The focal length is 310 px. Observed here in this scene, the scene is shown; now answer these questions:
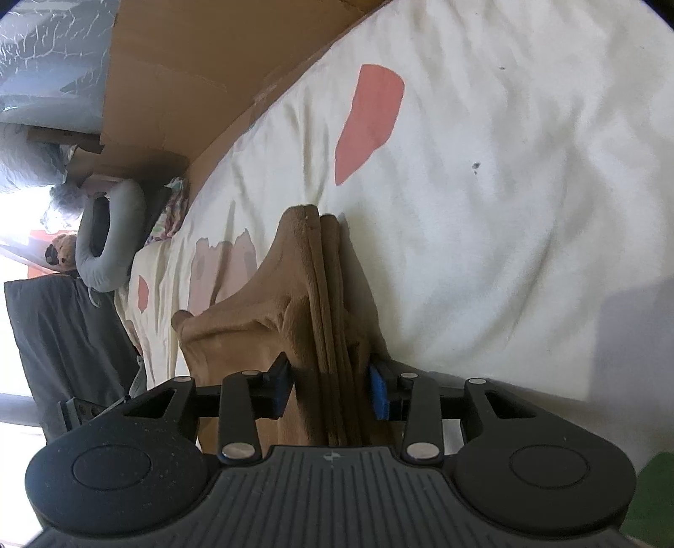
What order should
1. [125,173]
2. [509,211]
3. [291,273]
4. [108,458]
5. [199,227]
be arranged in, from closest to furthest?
[108,458], [509,211], [291,273], [199,227], [125,173]

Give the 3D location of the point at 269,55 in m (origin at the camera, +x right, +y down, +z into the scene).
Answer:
(-0.072, -0.251, 0.265)

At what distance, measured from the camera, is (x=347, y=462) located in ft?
0.18

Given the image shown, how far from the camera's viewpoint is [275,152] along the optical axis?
244mm

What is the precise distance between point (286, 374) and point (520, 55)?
6.46 inches

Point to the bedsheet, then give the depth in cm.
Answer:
[506, 190], 10.2 cm

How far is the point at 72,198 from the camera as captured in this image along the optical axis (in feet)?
1.86

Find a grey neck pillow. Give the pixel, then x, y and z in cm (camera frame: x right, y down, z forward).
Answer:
(110, 236), at (-47.5, -10.9, 53.0)

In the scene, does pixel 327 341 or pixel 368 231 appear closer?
pixel 327 341

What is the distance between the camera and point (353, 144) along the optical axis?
17.2 centimetres

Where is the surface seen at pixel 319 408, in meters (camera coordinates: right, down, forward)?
(-0.007, 0.049, 0.122)

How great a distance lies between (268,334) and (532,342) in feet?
0.43

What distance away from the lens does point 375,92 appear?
0.512 feet

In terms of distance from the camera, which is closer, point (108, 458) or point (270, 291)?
point (108, 458)

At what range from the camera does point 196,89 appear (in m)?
0.33

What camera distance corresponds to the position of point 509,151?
9.9cm

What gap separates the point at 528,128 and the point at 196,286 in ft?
1.25

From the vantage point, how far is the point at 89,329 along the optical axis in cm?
62.6

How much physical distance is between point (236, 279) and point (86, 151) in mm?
546
